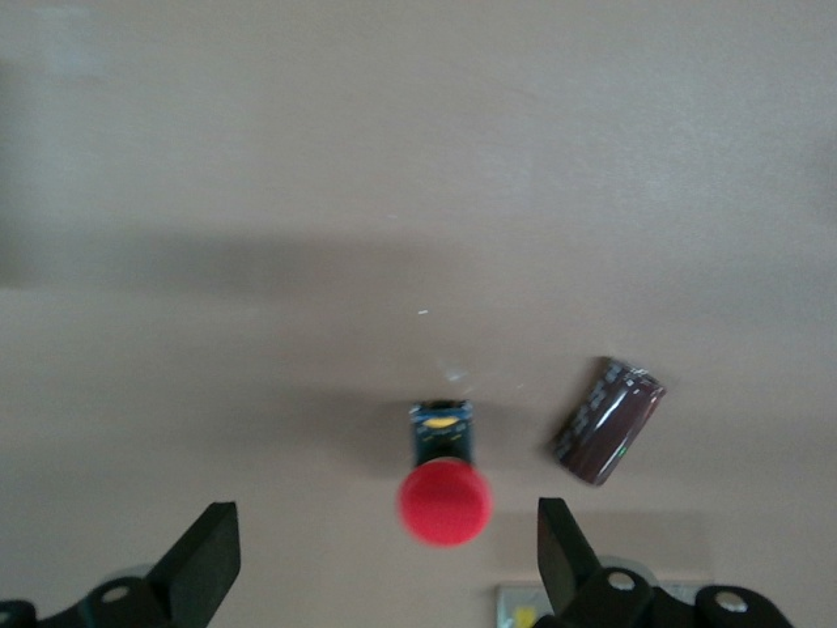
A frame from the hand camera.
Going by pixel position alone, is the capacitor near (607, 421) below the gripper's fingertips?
No.
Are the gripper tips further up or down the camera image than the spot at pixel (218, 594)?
In the camera image, the gripper tips appear further up.
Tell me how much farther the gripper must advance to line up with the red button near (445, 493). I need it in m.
0.039 meters more.
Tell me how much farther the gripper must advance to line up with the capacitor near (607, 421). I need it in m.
0.088 meters more.
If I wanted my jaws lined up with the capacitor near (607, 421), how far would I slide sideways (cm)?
10.2 centimeters to the right to line up with the capacitor near (607, 421).
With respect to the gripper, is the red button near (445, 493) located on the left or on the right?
Right, judging by the image.
